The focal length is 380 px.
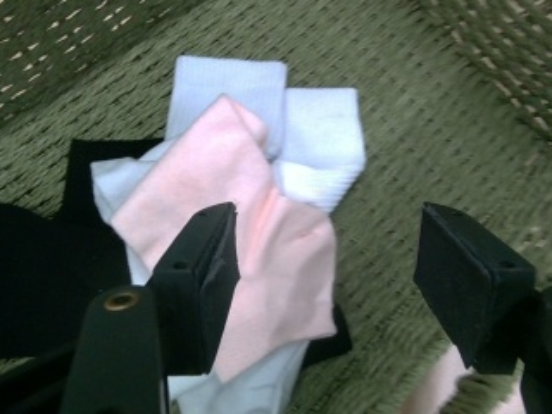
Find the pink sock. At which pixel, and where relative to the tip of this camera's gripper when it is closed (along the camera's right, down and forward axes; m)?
(211, 173), offset (-0.045, -0.024, 0.068)

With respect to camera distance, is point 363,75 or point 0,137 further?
point 363,75

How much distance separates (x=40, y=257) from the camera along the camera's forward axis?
0.196 metres

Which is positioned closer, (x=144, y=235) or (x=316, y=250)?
(x=144, y=235)

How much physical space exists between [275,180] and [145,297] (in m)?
0.138

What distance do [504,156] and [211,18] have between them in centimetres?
22.6

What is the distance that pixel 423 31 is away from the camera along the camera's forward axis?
0.894 feet

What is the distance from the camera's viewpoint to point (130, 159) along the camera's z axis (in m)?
0.202

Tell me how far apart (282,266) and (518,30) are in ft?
0.692

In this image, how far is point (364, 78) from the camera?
10.21 inches

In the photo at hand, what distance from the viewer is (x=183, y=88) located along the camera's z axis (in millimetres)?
234

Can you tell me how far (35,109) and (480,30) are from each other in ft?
0.959

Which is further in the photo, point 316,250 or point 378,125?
point 378,125

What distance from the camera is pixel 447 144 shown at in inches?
10.11

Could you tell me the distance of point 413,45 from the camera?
26.9 cm

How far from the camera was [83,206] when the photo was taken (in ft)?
0.695

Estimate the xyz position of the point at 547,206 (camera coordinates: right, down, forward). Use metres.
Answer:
(0.142, 0.000, 0.188)

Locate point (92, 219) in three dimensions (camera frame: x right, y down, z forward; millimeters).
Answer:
(-101, 7, 210)
